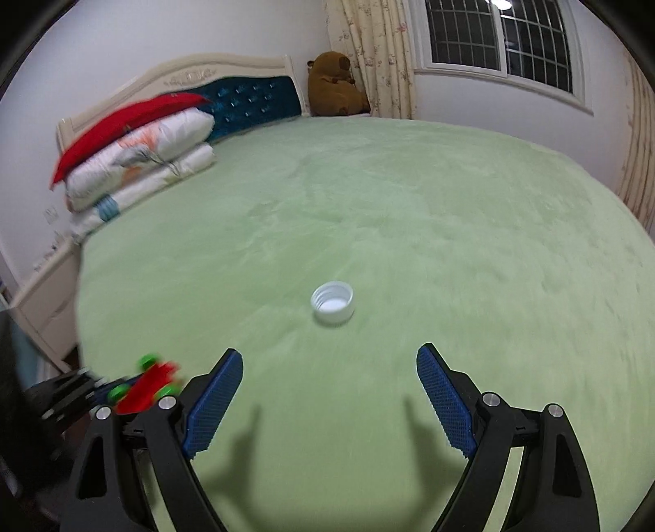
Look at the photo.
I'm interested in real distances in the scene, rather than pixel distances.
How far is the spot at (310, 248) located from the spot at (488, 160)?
23.0in.
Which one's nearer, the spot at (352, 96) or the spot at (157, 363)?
The spot at (157, 363).
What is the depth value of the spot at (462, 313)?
6.9in.
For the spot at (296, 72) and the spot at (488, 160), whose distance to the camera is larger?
The spot at (296, 72).
